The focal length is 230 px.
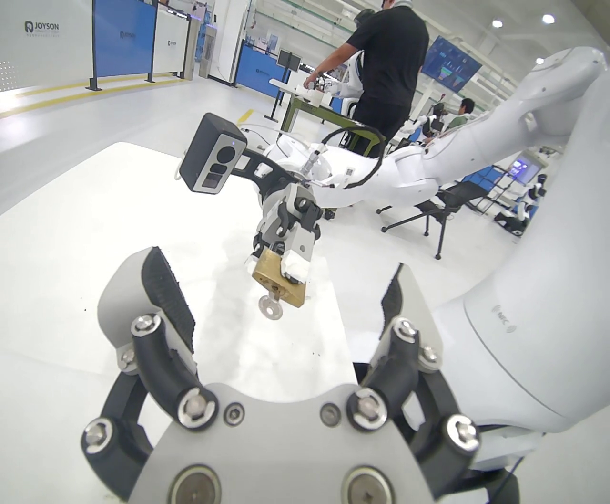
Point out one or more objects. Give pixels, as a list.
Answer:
- key [270, 308]

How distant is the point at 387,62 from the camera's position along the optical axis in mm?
1539

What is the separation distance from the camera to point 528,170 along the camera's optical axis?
4.238 metres

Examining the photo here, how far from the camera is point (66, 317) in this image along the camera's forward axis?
0.261 m

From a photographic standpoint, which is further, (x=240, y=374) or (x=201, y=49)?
(x=201, y=49)

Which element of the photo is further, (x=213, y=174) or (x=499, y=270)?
(x=499, y=270)

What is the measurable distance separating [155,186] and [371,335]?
1.221 m

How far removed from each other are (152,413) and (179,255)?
0.243m

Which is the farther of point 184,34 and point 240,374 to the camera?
point 184,34

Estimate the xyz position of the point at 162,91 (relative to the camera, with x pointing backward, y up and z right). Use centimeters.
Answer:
(-326.4, 244.0, -188.7)

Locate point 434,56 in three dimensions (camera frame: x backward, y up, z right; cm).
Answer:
(-395.6, 371.0, 274.5)

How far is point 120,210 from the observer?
0.421 meters

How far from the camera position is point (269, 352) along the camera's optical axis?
12.88 inches

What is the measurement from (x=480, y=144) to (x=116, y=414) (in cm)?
57.9

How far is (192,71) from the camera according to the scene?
4.207 m

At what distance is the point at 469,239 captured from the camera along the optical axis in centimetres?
340.5

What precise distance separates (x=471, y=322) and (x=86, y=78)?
3.730 meters

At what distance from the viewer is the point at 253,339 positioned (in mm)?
335
